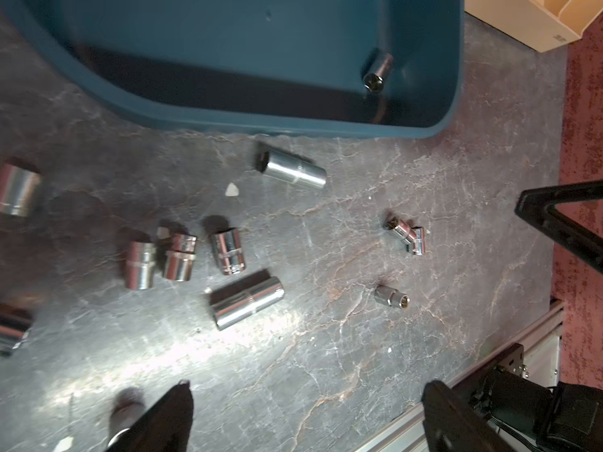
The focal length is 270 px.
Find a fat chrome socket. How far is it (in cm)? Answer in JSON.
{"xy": [182, 255], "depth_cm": 15.4}
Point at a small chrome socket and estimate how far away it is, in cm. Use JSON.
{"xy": [390, 296], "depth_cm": 25.1}
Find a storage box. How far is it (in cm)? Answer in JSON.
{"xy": [546, 24], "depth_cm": 32.5}
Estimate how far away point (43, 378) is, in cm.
13.8
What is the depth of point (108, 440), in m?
0.155
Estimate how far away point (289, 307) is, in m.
0.213
